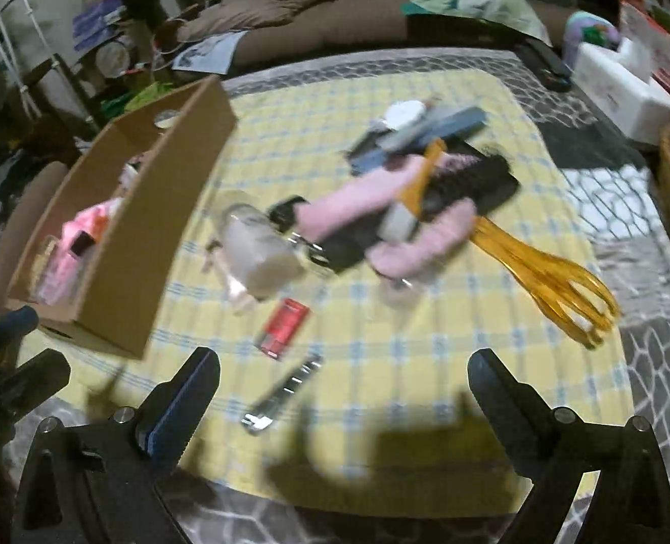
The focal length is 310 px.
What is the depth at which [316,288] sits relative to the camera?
0.803 feet

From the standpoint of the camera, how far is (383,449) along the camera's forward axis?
171 millimetres

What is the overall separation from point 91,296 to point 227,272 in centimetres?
12.0

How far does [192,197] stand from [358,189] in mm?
194

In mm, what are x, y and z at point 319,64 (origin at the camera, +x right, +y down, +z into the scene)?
(-32, -390, 493)

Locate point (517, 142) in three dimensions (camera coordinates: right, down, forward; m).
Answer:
(0.203, -0.142, 0.281)

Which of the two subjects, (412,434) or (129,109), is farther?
(129,109)

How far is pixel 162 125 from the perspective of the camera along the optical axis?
411mm

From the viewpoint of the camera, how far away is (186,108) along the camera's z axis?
0.294 m

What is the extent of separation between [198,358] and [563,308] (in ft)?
0.754

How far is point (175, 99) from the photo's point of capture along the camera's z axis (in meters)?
0.368

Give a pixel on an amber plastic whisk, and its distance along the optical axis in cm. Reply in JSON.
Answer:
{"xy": [547, 281], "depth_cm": 19.1}

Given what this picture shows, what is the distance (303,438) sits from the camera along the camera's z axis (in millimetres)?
185

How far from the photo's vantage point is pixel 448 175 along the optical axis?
25.0cm

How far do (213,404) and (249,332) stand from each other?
0.214 ft

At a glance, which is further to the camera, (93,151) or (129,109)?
(129,109)

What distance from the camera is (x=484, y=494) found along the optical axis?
0.140 m

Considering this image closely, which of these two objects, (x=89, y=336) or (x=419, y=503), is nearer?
(x=419, y=503)
